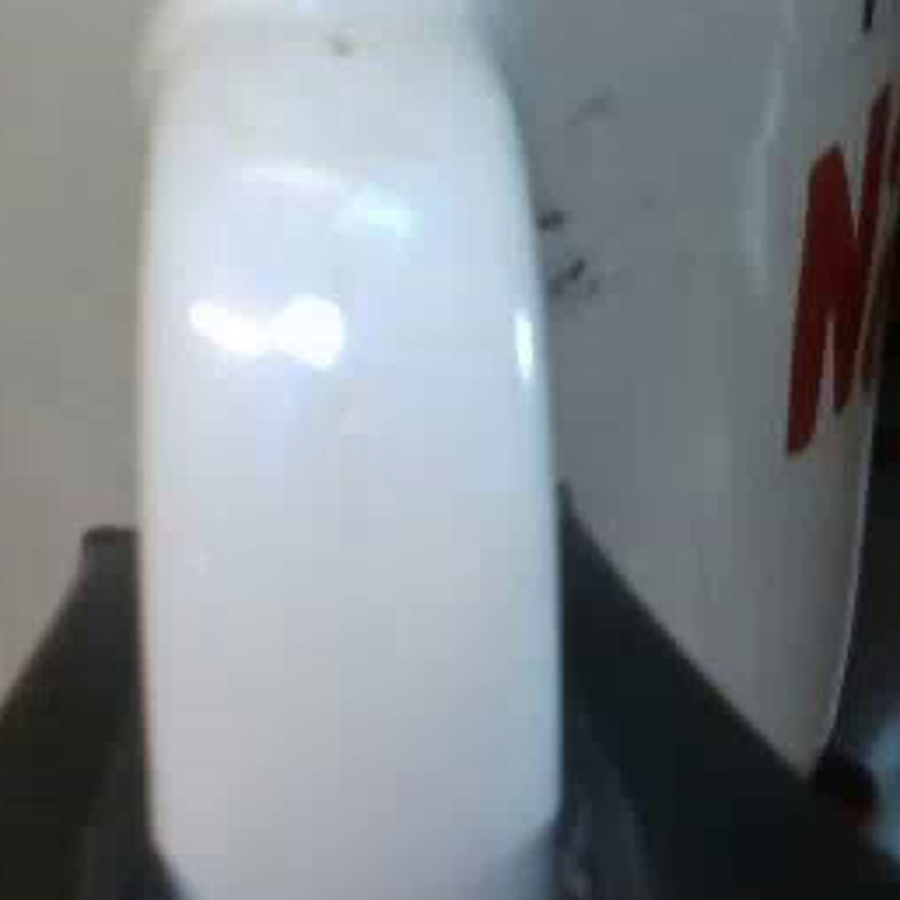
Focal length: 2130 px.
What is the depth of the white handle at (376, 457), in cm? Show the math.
Actual size ~ 1.6 cm
Edges: (142, 464), (548, 453)
Apparent size = sqrt((548 - 142)**2 + (464 - 453)**2) = 406 px
Distance = focal length * actual size / apparent size = 2130 * 1.6 / 406 = 8.4 cm
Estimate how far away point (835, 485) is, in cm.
15.8
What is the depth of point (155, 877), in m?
0.080
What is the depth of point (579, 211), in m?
0.122
